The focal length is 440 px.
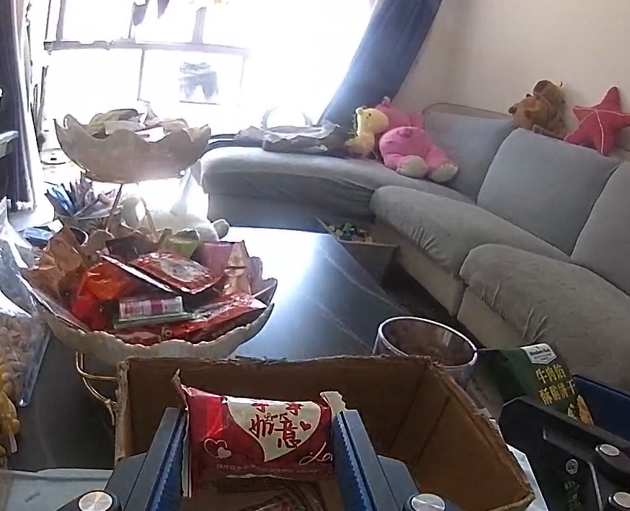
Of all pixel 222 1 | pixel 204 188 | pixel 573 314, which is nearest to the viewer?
pixel 573 314

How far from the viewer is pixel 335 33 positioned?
350.8 centimetres

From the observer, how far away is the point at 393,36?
2558mm

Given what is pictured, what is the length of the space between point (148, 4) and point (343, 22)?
5.264ft

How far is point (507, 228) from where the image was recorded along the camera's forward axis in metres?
1.617

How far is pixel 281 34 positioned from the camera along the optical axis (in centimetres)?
358.7

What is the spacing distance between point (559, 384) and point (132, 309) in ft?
1.233

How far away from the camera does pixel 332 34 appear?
350.3 cm

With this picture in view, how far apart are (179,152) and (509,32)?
2530 mm

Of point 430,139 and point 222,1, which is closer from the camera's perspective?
point 430,139

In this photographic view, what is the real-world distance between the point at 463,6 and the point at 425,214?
1.977 metres

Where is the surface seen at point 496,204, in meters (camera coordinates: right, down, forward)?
(0.847, -0.251, 1.945)

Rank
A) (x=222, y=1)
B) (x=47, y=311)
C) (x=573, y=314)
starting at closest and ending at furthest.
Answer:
(x=47, y=311) < (x=573, y=314) < (x=222, y=1)

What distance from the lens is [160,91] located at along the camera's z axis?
369.2 centimetres

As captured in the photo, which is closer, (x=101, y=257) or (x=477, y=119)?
(x=101, y=257)

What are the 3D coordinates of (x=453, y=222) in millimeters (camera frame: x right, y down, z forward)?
(480, -123, 1483)

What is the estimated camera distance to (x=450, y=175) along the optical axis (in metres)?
2.234

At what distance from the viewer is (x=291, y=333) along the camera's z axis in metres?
0.631

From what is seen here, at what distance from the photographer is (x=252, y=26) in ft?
11.810

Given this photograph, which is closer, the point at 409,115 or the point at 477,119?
the point at 477,119

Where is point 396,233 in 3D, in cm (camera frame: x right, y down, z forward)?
(32.7, -9.1, 175.6)

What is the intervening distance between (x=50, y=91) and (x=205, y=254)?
3838mm

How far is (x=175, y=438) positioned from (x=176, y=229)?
669 millimetres
